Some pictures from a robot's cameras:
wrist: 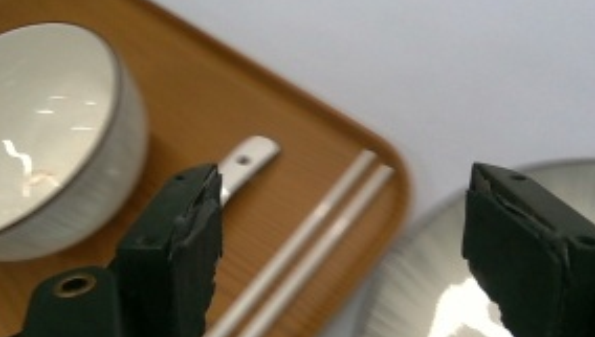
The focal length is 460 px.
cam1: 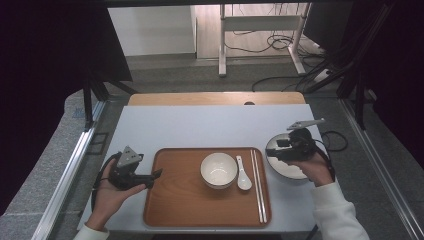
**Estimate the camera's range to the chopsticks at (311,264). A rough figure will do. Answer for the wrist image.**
20 cm

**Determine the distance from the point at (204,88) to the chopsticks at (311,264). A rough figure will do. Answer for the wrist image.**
13 cm

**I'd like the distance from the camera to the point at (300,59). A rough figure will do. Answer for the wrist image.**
27 cm

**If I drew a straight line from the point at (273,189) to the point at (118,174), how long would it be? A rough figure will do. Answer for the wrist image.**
7 cm

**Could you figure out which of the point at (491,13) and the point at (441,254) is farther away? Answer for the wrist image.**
the point at (491,13)

